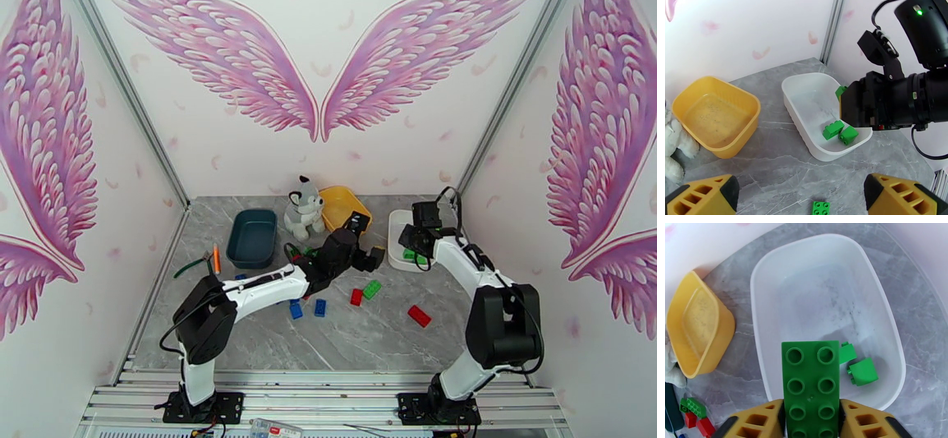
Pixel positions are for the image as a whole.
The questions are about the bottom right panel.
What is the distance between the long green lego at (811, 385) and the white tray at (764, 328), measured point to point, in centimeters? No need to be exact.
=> Around 13 cm.
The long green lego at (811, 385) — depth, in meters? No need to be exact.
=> The camera is 0.08 m from the long green lego at (811, 385).
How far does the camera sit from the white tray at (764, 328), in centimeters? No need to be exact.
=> Around 19 cm.
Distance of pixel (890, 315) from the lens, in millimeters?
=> Approximately 148 mm.
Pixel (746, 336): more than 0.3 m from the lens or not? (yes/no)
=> No
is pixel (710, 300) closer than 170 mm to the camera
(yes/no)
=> No
